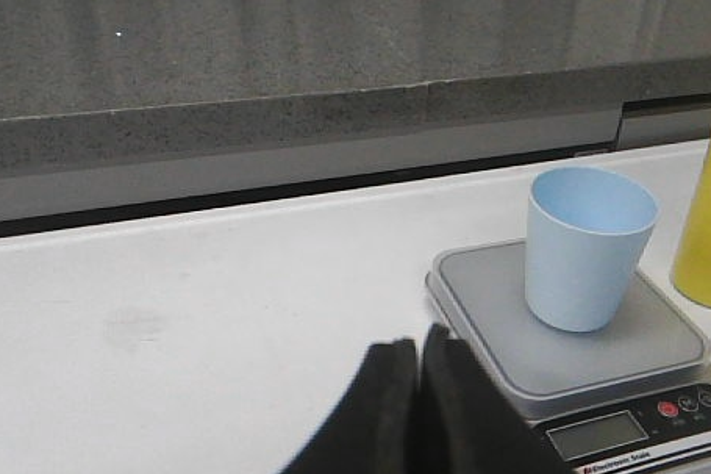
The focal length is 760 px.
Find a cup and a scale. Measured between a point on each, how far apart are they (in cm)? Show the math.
Cup: pixel (588, 251), depth ≈ 42.9 cm
Scale: pixel (605, 360), depth ≈ 45.8 cm
Difference in the image plane ≈ 6.9 cm
Depth difference = 45.8 - 42.9 = 2.9 cm
Straight-line distance = √(difference in the image plane² + depth difference²) = √(6.9² + 2.9²) = 7.5 cm
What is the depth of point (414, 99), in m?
0.638
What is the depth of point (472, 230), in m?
0.628
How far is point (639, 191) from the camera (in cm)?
45.9
